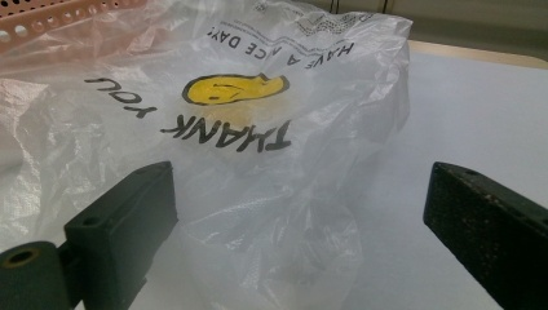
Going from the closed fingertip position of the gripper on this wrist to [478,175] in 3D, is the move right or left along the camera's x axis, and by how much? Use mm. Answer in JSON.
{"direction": "right", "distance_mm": 50}

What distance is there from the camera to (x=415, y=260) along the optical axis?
0.531ft

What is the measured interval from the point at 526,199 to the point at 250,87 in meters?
0.245

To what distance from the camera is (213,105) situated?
0.267 m

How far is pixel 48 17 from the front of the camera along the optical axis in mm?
277

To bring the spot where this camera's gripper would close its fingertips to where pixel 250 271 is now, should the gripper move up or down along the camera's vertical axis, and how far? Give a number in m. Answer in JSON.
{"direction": "down", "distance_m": 0.058}

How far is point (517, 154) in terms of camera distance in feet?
0.733

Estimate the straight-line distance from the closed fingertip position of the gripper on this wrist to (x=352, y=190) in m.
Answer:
0.103

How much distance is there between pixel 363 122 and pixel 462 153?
0.109 m

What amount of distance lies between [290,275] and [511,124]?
0.800 ft

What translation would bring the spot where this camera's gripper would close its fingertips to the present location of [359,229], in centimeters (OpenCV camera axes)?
(4.6, 4.1, 6.6)

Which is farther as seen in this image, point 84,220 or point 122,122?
point 122,122

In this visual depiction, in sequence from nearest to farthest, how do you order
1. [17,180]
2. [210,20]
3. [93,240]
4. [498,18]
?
[93,240]
[17,180]
[210,20]
[498,18]

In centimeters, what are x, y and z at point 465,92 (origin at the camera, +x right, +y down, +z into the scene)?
(19.9, -6.5, 28.9)

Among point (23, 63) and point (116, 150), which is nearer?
point (116, 150)

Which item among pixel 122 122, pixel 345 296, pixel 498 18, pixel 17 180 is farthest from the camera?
pixel 498 18

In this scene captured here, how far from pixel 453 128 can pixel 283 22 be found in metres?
0.238

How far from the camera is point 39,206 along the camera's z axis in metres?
0.197

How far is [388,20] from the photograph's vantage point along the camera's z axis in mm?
308

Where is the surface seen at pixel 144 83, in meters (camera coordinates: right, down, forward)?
(-0.148, -0.082, 0.320)

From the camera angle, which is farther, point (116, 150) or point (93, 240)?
point (116, 150)

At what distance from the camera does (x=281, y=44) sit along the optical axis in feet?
1.107

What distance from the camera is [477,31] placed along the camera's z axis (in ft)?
4.144

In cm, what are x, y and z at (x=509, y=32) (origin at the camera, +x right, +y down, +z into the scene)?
(103.9, -53.6, 122.7)

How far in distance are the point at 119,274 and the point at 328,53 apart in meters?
0.282

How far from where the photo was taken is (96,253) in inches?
2.37

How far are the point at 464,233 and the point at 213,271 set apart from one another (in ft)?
0.412
